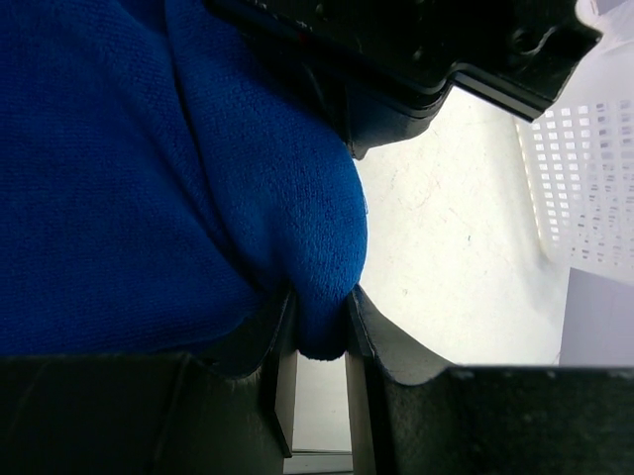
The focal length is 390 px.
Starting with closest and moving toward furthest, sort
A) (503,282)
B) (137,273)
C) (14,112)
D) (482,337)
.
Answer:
(14,112) → (137,273) → (482,337) → (503,282)

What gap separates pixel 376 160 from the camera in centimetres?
22.6

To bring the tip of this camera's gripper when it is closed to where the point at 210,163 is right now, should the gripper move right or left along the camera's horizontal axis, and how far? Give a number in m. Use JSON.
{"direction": "left", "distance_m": 0.036}

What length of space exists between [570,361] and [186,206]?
0.598m

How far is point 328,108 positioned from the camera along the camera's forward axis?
0.363ft

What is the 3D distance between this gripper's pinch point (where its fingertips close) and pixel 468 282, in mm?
199

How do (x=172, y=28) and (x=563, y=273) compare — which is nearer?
(x=172, y=28)

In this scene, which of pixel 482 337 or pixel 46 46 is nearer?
pixel 46 46

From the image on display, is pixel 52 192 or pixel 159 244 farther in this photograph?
pixel 159 244

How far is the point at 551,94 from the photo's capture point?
0.212 ft

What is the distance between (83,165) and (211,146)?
38mm

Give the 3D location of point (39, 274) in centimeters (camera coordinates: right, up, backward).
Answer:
(-8.2, -0.9, -11.1)

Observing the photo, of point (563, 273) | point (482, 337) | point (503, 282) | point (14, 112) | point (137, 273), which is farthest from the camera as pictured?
point (563, 273)

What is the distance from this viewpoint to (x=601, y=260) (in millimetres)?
380

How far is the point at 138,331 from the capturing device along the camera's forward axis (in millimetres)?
129

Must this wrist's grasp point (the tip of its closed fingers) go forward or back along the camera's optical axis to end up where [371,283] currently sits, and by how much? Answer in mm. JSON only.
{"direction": "forward", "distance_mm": 75}

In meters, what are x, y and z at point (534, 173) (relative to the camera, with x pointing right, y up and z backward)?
(0.210, 0.070, -0.388)

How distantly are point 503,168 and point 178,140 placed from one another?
1.041 ft

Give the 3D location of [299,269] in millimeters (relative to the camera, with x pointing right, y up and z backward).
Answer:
(-9, -9, -134)

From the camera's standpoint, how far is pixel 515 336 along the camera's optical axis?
386 mm

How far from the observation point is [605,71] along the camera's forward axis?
293 millimetres

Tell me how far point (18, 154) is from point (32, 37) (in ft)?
0.105

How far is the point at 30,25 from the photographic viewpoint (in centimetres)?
10.4

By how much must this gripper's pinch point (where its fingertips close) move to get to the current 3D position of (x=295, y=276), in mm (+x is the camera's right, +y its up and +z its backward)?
(-9, 7, 15)

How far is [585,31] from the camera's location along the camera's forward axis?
59 millimetres

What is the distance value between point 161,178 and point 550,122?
346 millimetres

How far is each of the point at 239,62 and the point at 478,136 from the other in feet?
0.839
